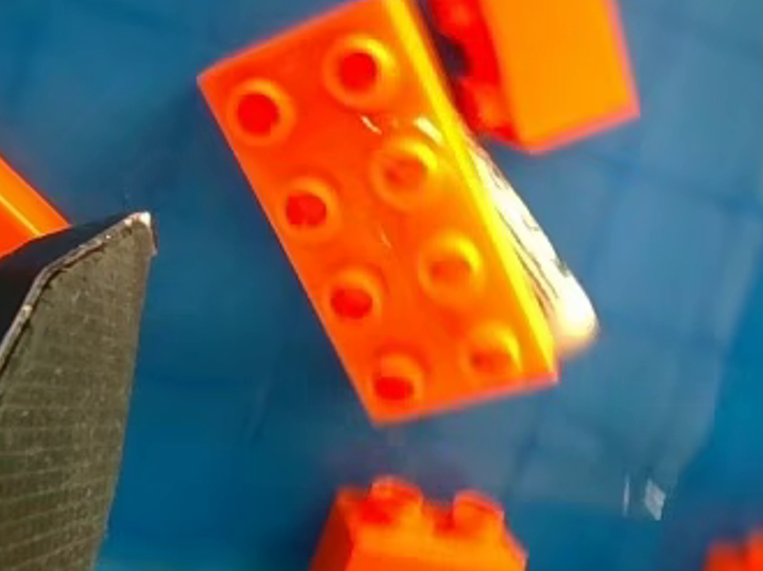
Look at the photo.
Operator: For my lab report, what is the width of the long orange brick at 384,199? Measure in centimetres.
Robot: 3.3 cm
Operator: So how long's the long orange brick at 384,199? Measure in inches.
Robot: 2.4 in
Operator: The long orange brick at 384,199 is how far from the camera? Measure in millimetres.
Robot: 127 mm
